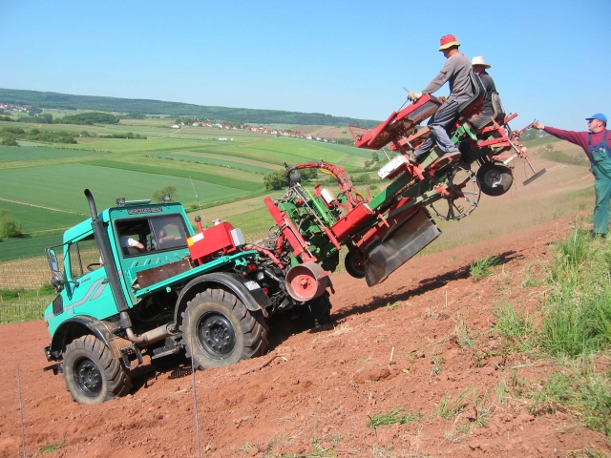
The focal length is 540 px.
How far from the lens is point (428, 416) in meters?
4.10

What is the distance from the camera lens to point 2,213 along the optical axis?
36.3m

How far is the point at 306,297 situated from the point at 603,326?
3790 mm

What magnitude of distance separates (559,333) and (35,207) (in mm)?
41953

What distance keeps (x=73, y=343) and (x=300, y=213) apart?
148 inches

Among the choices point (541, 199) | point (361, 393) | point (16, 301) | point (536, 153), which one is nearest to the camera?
point (361, 393)

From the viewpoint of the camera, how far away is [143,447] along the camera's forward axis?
5.07 m

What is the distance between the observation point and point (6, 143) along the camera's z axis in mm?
61312

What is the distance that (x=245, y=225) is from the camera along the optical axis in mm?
29750

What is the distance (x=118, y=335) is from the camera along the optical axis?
25.3ft

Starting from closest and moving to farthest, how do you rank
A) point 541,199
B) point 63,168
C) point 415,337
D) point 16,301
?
point 415,337
point 541,199
point 16,301
point 63,168

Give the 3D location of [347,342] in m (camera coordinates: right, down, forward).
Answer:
(0.52, 1.38, 6.60)

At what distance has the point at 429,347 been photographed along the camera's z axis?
213 inches

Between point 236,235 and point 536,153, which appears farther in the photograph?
point 536,153

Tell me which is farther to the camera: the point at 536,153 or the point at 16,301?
the point at 16,301

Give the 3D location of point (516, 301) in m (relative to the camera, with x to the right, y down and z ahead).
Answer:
(2.25, 0.77, 5.78)

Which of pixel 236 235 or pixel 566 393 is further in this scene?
pixel 236 235

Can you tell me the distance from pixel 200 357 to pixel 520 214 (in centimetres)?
1173

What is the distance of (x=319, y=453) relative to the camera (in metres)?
3.90

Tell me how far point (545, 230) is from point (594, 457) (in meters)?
8.59

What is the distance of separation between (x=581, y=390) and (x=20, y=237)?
3833 cm

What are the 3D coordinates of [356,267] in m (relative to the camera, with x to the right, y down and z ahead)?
(0.83, 0.63, 8.84)

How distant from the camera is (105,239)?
7617mm
